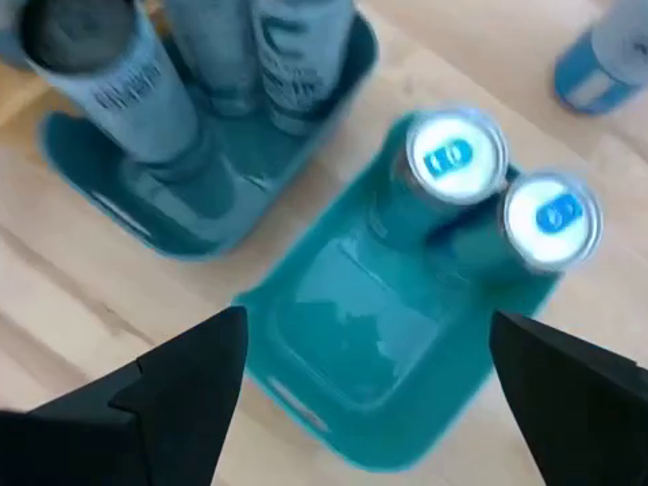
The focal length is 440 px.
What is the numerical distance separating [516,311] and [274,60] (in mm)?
216

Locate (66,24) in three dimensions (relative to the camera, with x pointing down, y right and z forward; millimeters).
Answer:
(-100, -118, 201)

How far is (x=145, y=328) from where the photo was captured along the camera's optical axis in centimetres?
32.8

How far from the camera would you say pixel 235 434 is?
319 millimetres

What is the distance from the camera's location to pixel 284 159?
35.2 centimetres

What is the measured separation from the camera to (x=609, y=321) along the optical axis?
34.7cm

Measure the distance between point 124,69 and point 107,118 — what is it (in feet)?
0.11

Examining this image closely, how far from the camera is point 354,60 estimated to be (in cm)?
29.4

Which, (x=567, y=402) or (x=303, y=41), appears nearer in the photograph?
(x=567, y=402)

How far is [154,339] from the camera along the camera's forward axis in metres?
0.33

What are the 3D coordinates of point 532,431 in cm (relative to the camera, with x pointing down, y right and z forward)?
(3.8, 4.2, 8.7)

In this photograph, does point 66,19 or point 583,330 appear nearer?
point 66,19

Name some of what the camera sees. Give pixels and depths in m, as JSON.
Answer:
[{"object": "teal tray", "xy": [355, 339], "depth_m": 0.332}]

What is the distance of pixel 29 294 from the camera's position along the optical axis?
12.91 inches

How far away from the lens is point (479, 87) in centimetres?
37.5

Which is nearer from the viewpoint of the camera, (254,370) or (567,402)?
(567,402)

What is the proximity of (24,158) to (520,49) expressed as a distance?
42.4 cm

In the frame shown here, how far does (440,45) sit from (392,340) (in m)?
0.26
